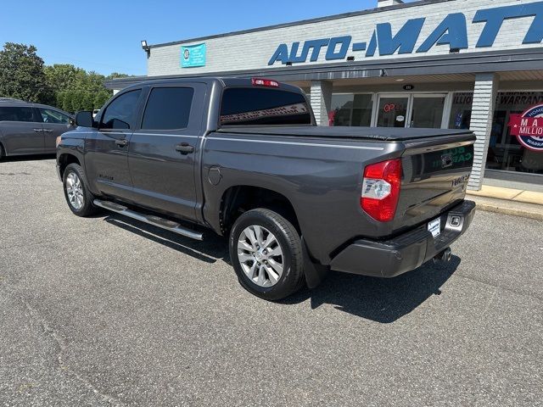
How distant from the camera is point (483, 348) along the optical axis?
9.11ft

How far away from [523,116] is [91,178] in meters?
9.36

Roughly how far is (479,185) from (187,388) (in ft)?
26.4

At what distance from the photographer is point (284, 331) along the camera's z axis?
9.72 ft

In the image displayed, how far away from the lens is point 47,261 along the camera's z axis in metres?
4.23

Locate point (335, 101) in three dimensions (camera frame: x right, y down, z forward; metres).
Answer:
(2.10, -3.36, 12.53)

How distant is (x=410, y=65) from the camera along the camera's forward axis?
8.62 metres

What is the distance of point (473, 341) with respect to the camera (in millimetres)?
2871

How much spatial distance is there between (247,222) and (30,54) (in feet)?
194

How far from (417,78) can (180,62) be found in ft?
34.9

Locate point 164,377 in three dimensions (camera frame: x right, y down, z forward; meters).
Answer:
(-0.68, 1.10, 2.42)

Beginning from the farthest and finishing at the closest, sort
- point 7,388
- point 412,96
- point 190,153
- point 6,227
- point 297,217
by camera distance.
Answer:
point 412,96
point 6,227
point 190,153
point 297,217
point 7,388

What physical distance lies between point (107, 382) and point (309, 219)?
5.76ft

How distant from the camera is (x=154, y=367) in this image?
2.51 meters

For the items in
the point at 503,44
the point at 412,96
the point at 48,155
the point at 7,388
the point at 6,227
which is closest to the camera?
the point at 7,388

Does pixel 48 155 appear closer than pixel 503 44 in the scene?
No

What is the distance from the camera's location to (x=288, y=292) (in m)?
3.28

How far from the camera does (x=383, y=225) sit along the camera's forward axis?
266cm

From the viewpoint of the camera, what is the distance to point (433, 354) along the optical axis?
270 cm

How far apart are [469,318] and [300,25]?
1135cm

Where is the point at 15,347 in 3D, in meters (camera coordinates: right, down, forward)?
(-1.80, 1.01, 2.68)

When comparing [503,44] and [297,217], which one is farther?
[503,44]

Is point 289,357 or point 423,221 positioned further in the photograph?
point 423,221
